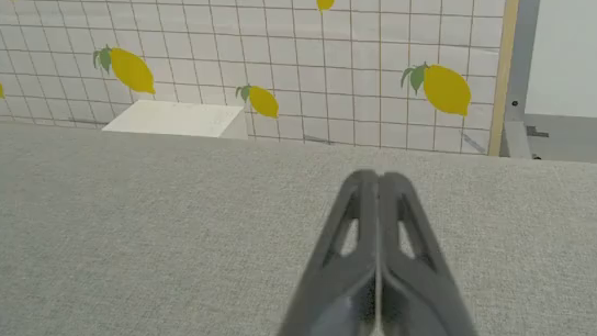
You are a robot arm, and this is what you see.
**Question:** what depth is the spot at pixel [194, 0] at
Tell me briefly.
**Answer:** Depth: 94.8cm.

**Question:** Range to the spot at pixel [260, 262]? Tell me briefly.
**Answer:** The spot at pixel [260, 262] sits about 32.9cm away.

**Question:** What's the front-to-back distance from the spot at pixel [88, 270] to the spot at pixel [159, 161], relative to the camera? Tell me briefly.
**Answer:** 11.6cm behind.

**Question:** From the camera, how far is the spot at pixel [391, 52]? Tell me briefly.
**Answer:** It's roughly 89.4cm from the lens.

